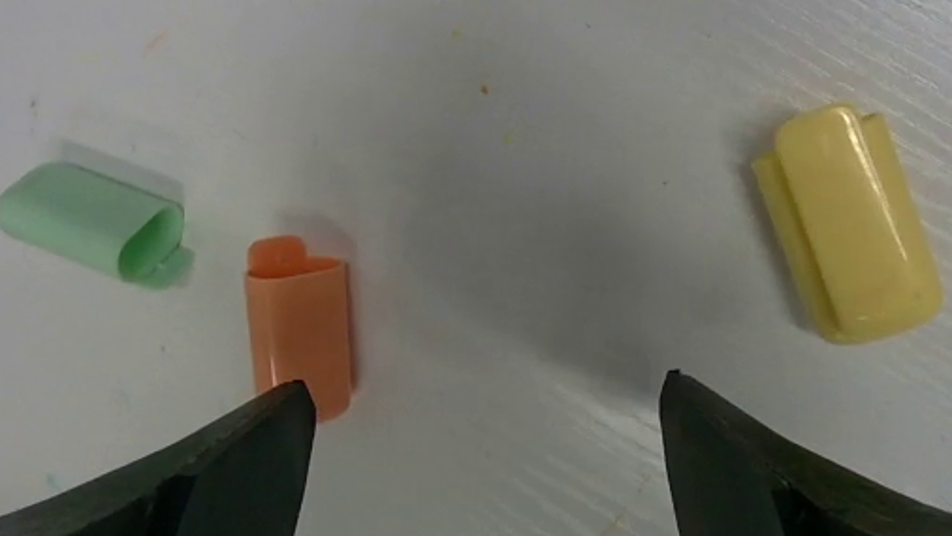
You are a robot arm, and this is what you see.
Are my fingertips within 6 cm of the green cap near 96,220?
no
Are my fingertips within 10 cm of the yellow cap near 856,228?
yes
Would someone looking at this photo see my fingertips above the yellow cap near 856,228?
no
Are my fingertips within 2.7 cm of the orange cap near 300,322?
no
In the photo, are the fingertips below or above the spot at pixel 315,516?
above
